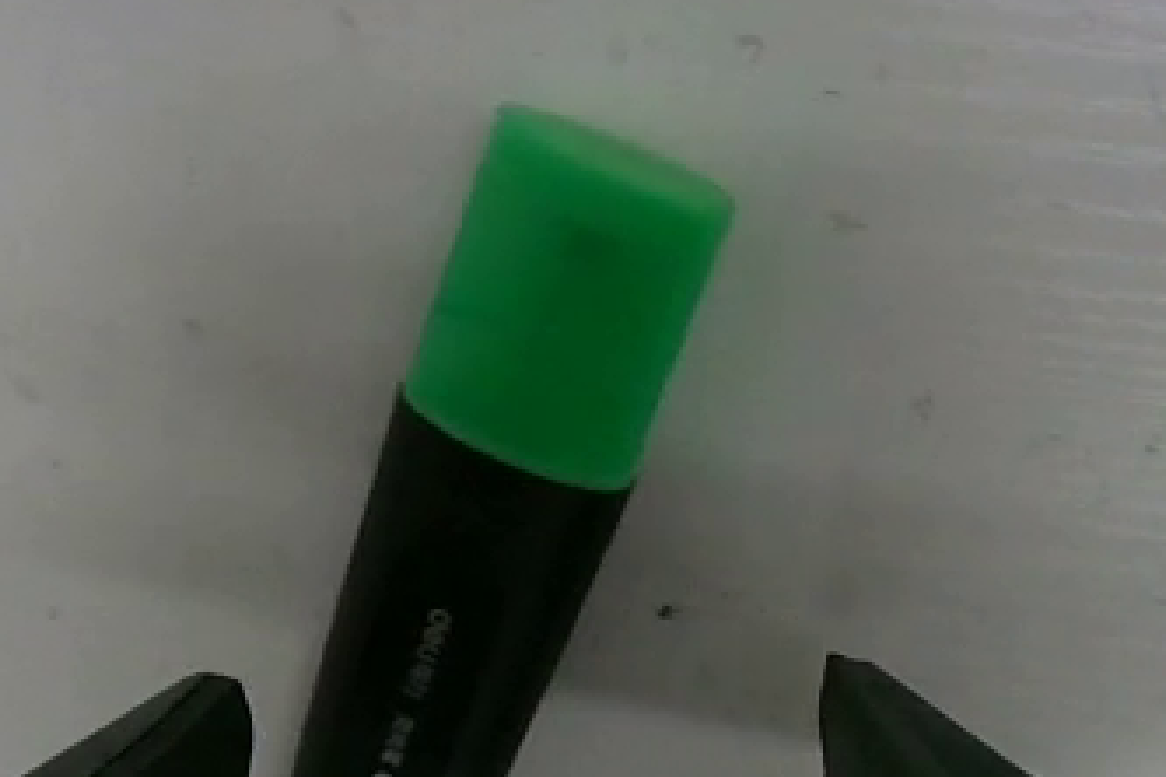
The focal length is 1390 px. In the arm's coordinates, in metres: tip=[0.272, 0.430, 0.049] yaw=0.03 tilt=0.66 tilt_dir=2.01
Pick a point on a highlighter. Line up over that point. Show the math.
Highlighter: at (586, 246)
Where the gripper would land: (564, 659)
Error right in the picture ≈ 0.006 m
Error up in the picture ≈ 0.048 m
Picture right, in the arm's axes = (cos(yaw), sin(yaw)) = (cos(0.03), sin(0.03)) = (1.000, 0.030)
Picture up, in the arm's axes = (-sin(yaw), cos(yaw)) = (-0.030, 1.000)
Move = error right × picture right + error up × picture up = 0.006 × (1.000, 0.030) + 0.048 × (-0.030, 1.000) = (0.005, 0.048) m
Goal = tip + move = (0.272, 0.430) + (0.005, 0.048) = (0.277, 0.478) m
Length of the move = √(0.005² + 0.048²) = 0.048 m
Lined up before moving (within 0.02 m)? 0.048 ≥ 0.02, so no
